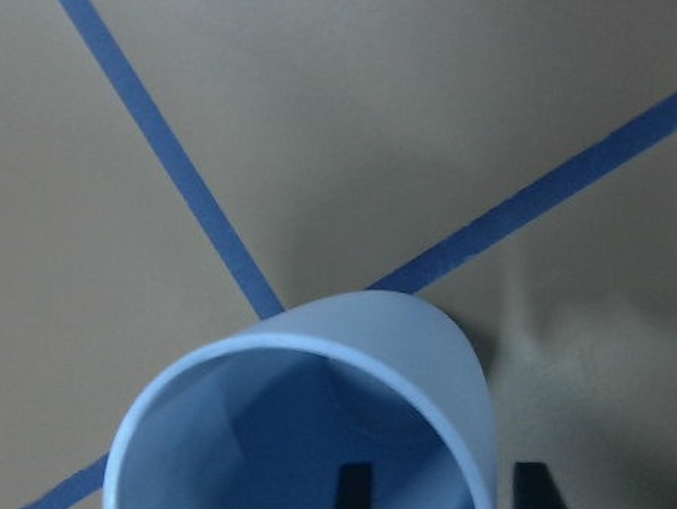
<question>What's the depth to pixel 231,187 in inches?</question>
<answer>~9.6 in</answer>
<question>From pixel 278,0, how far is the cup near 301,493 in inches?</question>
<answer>~6.1 in</answer>
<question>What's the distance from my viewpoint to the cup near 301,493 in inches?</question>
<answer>~8.3 in</answer>
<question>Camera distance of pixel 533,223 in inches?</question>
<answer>~8.6 in</answer>
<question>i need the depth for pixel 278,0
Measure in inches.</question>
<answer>~9.0 in</answer>
